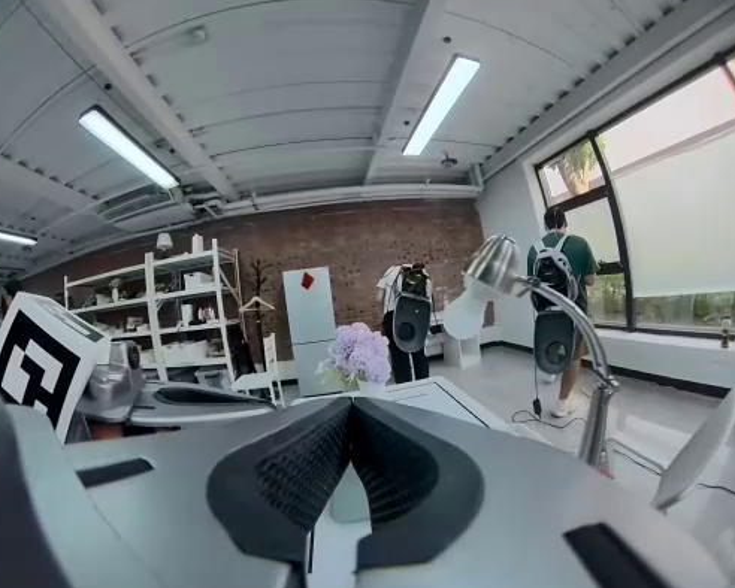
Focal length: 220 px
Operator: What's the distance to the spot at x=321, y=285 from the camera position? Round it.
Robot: approx. 8 feet
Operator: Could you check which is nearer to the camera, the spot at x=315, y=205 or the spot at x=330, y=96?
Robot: the spot at x=330, y=96
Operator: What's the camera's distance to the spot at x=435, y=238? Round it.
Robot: approx. 11 feet
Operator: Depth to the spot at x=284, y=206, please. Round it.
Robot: approx. 9 feet
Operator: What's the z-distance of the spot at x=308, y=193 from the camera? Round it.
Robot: approx. 9 feet
